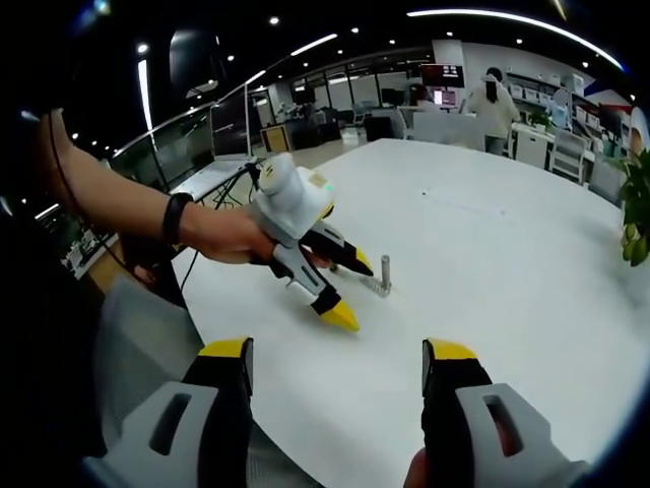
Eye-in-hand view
Looking at point [436, 84] and point [216, 137], the one further back is point [436, 84].
The distance between the lens and point [369, 186] is sixty-one centimetres.
Looking through the camera, point [217, 164] is about sixty-nine centimetres away.
